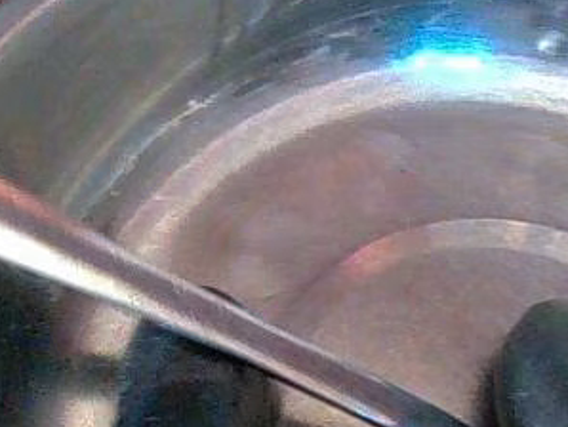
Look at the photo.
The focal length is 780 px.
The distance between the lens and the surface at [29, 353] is 9.9 cm.
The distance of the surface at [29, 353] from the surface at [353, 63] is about 6.9 cm.
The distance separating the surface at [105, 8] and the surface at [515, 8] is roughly 6.5 cm.
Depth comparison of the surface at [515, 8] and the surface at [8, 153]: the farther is the surface at [515, 8].
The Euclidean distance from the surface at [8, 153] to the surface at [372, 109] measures 5.9 cm.
